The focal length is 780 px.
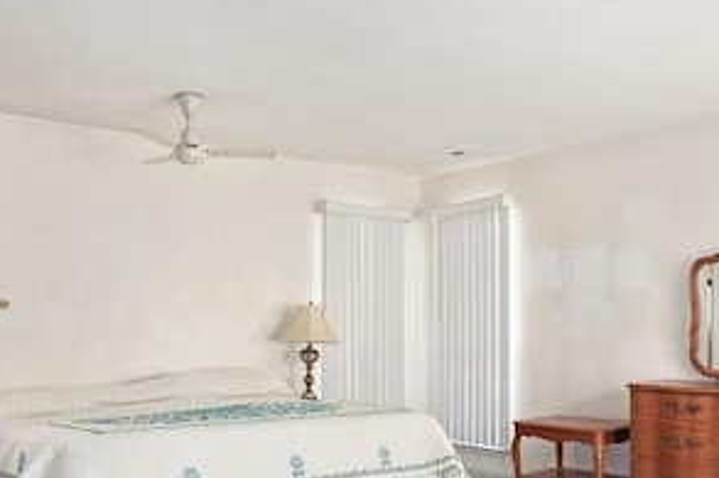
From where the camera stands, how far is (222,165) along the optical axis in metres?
5.77

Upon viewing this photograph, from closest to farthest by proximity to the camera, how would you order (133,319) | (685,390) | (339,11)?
(339,11) < (685,390) < (133,319)

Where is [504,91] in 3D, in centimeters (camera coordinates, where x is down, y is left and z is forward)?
(-80, -81, 443)

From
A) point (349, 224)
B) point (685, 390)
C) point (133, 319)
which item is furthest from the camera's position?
point (349, 224)

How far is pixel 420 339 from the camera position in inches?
263

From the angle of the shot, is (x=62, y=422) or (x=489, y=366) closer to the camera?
(x=62, y=422)

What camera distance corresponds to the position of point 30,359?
4.80 metres

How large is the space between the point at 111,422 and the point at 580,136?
3589mm

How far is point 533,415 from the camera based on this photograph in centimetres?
577

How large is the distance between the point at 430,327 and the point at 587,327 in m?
1.59

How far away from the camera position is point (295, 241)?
19.9 feet

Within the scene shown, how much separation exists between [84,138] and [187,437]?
8.71 ft

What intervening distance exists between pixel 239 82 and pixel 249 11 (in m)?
0.95

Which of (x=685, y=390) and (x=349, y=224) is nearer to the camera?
(x=685, y=390)

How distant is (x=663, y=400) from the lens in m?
4.33

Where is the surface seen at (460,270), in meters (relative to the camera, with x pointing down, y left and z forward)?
(0.28, -0.84, 6.41)

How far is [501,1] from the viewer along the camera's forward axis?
3218 millimetres

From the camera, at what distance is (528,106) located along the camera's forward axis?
15.5 feet

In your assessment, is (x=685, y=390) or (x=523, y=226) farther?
(x=523, y=226)

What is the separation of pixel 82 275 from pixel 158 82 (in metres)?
1.50

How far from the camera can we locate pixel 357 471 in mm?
3626

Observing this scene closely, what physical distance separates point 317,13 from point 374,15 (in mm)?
234

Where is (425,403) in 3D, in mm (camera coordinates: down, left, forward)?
(1442, -581, 6625)
